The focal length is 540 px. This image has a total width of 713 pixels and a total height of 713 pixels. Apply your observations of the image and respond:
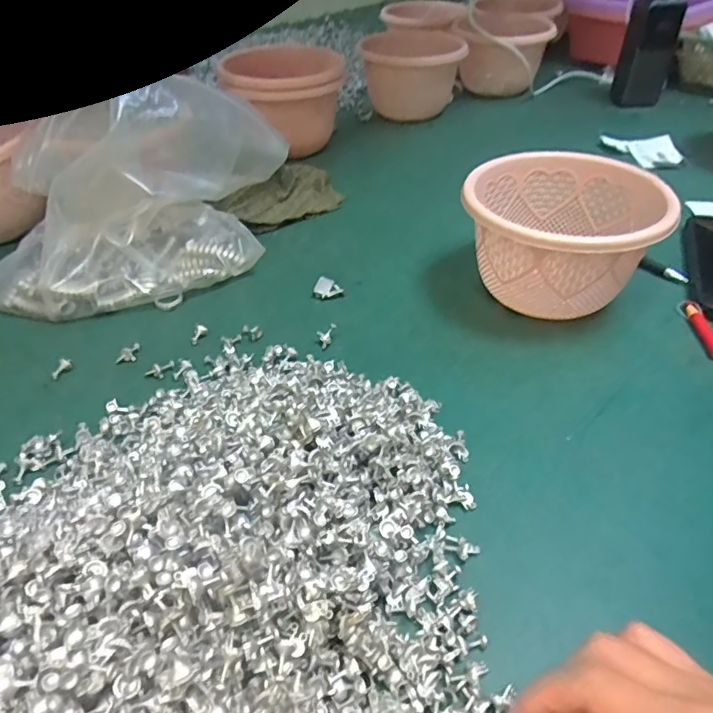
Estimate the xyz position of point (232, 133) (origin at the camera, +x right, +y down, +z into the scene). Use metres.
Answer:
(-0.103, -0.185, 0.453)

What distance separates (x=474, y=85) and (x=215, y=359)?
2.045 feet

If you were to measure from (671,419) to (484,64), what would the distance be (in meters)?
0.618

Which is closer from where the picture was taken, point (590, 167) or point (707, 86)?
point (590, 167)

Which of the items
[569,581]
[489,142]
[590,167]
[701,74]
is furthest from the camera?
[701,74]

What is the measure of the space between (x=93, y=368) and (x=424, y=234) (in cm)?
30.4

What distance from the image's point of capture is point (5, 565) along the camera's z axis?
0.709ft

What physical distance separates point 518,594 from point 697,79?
0.795 metres

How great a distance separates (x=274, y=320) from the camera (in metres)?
0.428

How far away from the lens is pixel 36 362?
1.308 ft

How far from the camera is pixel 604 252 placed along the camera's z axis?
35.3cm

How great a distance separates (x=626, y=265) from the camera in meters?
0.373

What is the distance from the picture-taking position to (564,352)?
1.285 ft

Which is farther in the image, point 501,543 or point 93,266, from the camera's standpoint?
point 93,266

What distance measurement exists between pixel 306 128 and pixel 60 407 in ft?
1.393

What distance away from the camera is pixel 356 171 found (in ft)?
2.060

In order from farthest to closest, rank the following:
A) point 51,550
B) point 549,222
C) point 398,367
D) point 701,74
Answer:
1. point 701,74
2. point 549,222
3. point 398,367
4. point 51,550

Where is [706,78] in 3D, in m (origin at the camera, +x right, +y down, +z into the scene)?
(0.474, -0.377, 0.739)

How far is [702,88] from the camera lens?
2.422ft

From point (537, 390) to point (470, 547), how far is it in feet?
0.433

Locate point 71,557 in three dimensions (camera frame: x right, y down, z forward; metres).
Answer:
(-0.114, 0.080, 0.217)

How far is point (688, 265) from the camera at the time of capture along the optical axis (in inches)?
18.00

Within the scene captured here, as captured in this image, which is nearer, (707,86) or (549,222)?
(549,222)
